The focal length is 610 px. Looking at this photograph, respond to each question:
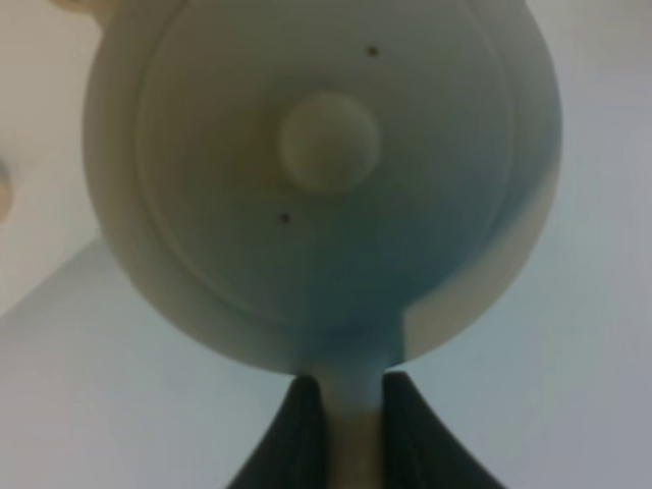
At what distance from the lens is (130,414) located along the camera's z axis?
40.3cm

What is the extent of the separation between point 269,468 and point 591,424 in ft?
1.022

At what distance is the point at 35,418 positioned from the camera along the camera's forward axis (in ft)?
1.335

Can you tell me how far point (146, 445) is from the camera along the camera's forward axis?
40.7 cm

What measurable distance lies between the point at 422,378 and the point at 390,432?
9.64 inches

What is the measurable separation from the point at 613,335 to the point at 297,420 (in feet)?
0.953

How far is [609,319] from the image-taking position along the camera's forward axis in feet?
1.101

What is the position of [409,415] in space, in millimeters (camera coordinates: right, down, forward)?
(13, 26, 96)

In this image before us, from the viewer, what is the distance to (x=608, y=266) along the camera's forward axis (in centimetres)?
33.1

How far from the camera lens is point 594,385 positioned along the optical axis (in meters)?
0.341

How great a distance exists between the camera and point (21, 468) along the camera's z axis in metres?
0.406

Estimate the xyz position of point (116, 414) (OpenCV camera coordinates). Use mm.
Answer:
(-135, 108, 403)

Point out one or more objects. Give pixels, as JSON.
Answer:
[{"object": "brown teapot", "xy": [326, 172]}]

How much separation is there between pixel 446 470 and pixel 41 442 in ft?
1.298

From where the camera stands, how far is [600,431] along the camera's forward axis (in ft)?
1.133
